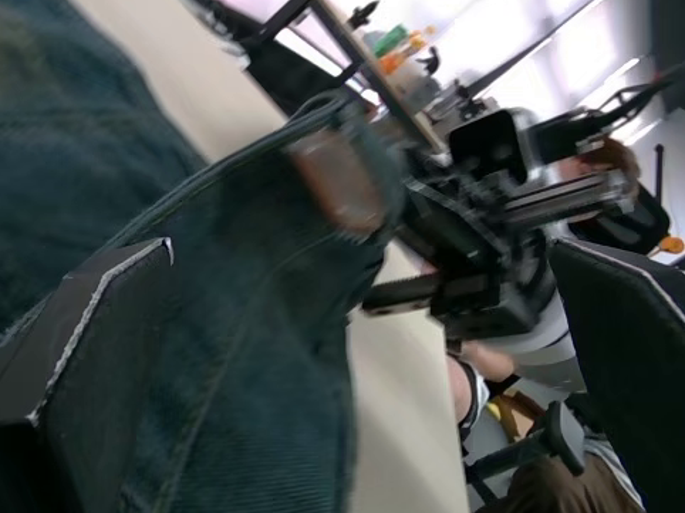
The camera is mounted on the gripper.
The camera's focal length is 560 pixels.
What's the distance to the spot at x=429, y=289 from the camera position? 25.8 cm.
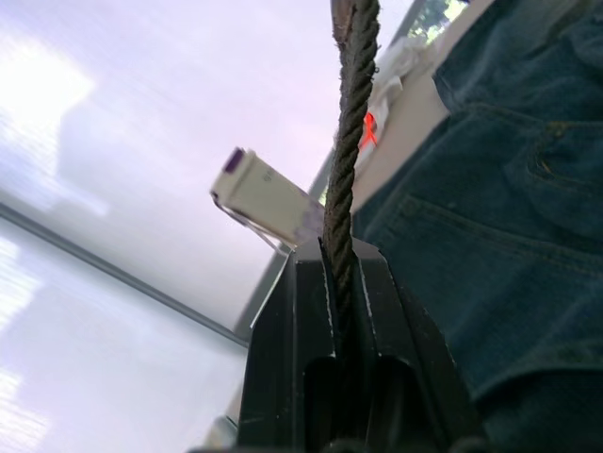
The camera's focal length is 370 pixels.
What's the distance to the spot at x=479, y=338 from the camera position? 19.8 cm.
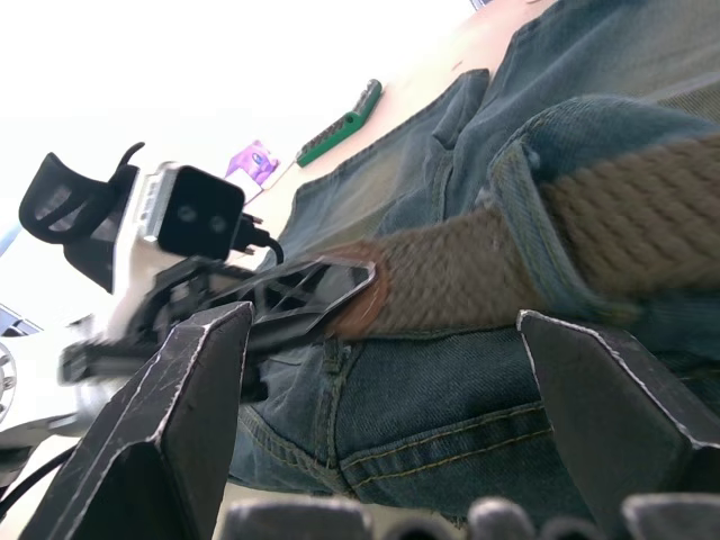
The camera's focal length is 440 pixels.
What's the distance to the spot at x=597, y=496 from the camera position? 7.5 cm.
